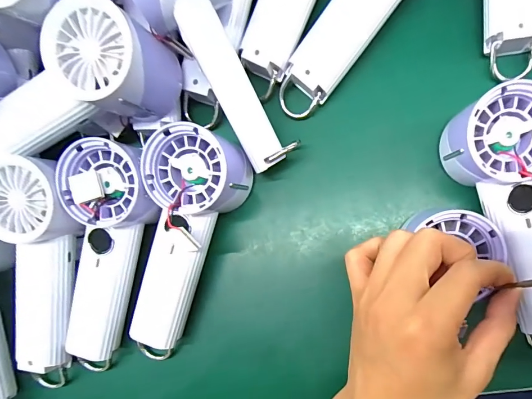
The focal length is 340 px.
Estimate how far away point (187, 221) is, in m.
0.242
